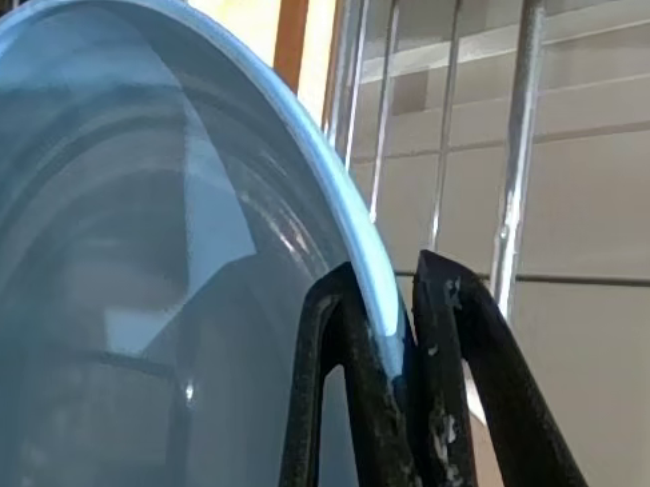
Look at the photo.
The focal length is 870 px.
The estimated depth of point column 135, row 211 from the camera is 20.1 cm.
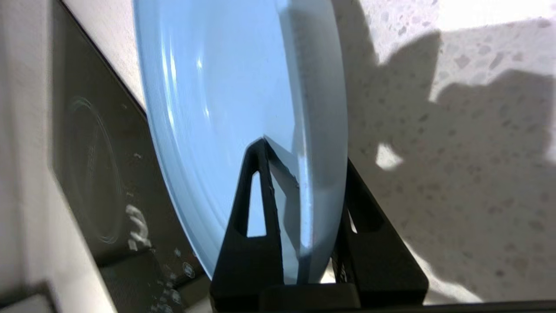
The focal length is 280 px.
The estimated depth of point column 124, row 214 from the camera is 38.3 cm.
